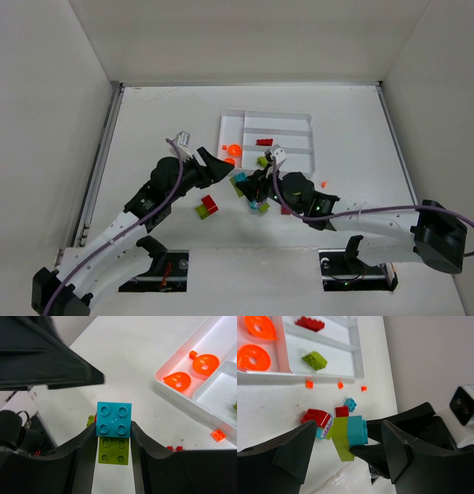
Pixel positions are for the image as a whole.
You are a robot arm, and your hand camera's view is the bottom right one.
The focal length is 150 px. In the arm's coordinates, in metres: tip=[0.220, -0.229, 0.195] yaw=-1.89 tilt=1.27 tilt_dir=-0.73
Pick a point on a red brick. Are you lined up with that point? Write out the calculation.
Red brick: pixel (341, 411)
Spot straight below the gripper: (271, 427)
Error right in the image ≈ 0.173 m
Error up in the image ≈ 0.049 m
Image right, in the arm's axes = (cos(yaw), sin(yaw)) = (cos(-1.89), sin(-1.89)) = (-0.314, -0.949)
Image up, in the arm's axes = (-sin(yaw), cos(yaw)) = (0.949, -0.314)
Move = error right × image right + error up × image up = 0.173 × (-0.314, -0.949) + 0.049 × (0.949, -0.314) = (-0.008, -0.180) m
Target = tip + move = (0.220, -0.229) + (-0.008, -0.180) = (0.212, -0.409) m
Length of the move = √((-0.008)² + (-0.180)²) = 0.180 m
Lined up (within 0.02 m)? 0.180 ≥ 0.02, so no
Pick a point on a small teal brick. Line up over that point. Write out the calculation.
Small teal brick: pixel (350, 404)
Spot straight below the gripper: (271, 427)
Error right in the image ≈ 0.204 m
Error up in the image ≈ 0.073 m
Image right, in the arm's axes = (cos(yaw), sin(yaw)) = (cos(-1.89), sin(-1.89)) = (-0.314, -0.949)
Image up, in the arm's axes = (-sin(yaw), cos(yaw)) = (0.949, -0.314)
Move = error right × image right + error up × image up = 0.204 × (-0.314, -0.949) + 0.073 × (0.949, -0.314) = (0.005, -0.217) m
Target = tip + move = (0.220, -0.229) + (0.005, -0.217) = (0.225, -0.446) m
Length of the move = √(0.005² + (-0.217)²) = 0.217 m
Lined up before moving (within 0.02 m)? 0.217 ≥ 0.02, so no
